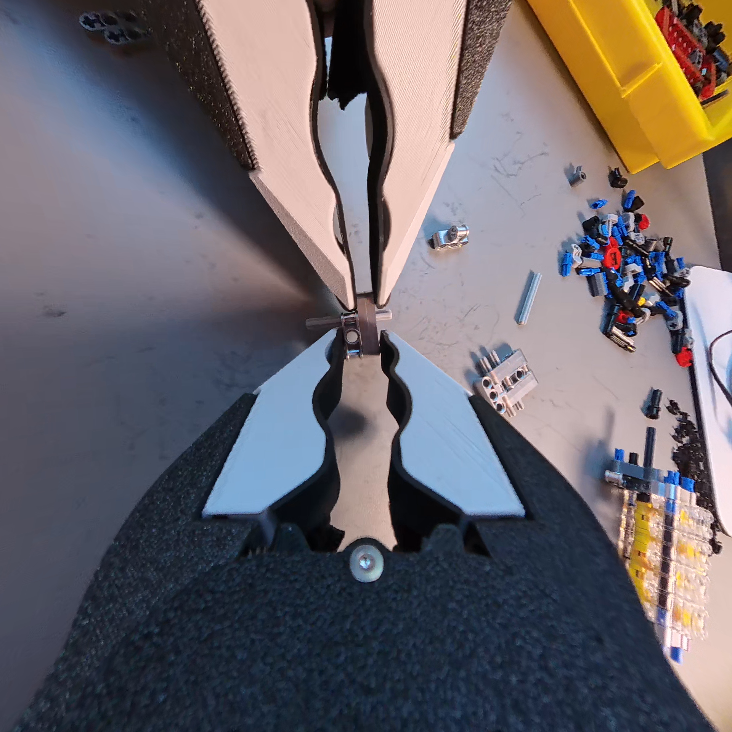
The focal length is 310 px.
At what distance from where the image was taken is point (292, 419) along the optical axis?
0.284 ft

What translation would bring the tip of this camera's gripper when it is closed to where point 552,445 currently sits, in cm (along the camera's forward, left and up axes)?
(4.3, -11.9, -6.5)

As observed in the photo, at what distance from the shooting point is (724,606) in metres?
0.234

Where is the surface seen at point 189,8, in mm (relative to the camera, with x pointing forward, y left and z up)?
(69, 40, 80)

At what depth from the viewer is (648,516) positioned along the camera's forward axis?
0.184 meters

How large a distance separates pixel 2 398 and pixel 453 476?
155 millimetres

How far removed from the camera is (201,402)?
131 mm

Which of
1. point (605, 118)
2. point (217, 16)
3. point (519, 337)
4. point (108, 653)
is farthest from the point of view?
point (605, 118)

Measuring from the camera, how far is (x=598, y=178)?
242mm

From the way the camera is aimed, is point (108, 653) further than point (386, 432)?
No

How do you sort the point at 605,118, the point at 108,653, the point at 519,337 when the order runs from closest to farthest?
the point at 108,653 < the point at 519,337 < the point at 605,118

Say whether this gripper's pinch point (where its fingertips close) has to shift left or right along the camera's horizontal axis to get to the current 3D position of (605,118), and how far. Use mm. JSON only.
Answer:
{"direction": "right", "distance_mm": 189}

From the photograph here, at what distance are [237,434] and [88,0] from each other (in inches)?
7.99

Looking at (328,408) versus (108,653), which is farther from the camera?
(328,408)

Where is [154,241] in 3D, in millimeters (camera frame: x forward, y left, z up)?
(132, 91, 53)

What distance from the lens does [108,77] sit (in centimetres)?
13.2

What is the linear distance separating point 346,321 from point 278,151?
7.0cm

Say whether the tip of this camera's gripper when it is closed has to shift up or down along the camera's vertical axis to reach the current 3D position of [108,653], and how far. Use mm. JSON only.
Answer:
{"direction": "down", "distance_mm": 56}

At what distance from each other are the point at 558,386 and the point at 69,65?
29.6cm

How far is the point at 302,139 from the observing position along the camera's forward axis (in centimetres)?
8.8

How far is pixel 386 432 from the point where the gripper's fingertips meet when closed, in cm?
5.0

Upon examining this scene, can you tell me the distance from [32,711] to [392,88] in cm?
14.0

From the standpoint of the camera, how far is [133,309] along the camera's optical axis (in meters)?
0.126

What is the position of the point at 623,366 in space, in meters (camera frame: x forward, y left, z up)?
(0.227, -0.191, 0.000)

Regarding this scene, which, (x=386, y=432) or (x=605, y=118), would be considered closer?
(x=386, y=432)

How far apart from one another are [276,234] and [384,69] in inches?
3.36

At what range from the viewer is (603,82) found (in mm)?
227
